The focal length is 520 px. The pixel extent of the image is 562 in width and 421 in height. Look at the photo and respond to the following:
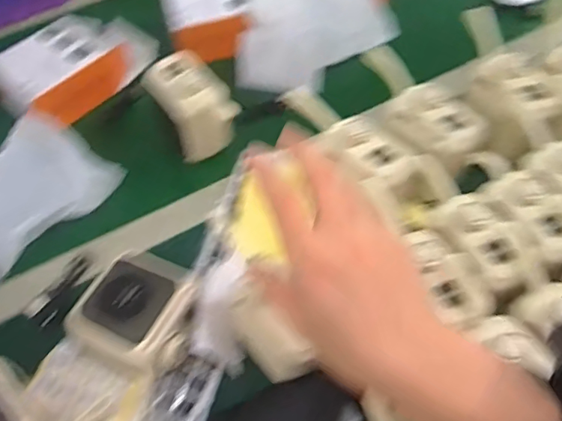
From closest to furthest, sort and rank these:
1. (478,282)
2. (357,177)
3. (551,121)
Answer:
(478,282)
(357,177)
(551,121)

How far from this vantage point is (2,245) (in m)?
0.51

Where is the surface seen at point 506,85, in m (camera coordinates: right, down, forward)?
(0.226, -0.126, 0.547)

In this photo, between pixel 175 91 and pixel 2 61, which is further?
pixel 2 61

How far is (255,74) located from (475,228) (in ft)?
1.14

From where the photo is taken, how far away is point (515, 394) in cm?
25.3

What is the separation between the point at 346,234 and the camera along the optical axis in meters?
0.27

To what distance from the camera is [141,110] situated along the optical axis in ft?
2.20

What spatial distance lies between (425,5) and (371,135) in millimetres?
450

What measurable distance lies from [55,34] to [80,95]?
0.09 meters

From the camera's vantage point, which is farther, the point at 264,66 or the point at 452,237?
the point at 264,66

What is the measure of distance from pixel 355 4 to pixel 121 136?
13.63 inches

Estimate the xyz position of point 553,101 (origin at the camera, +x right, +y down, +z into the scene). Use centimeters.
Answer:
(26.5, -10.6, 53.3)

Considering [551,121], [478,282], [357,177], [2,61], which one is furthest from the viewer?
[2,61]

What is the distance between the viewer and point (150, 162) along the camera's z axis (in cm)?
66.7

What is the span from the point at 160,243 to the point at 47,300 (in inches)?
4.90

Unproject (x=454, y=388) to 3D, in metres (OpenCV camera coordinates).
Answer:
(0.084, 0.086, 0.255)

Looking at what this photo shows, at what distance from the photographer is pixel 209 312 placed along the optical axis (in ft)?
1.47

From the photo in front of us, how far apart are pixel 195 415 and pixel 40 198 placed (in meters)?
0.27

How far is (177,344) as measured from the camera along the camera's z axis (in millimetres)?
429

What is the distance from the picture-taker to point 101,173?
55.7cm

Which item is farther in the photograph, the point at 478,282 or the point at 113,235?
the point at 113,235

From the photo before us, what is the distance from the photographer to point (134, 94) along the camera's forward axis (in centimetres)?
67.6
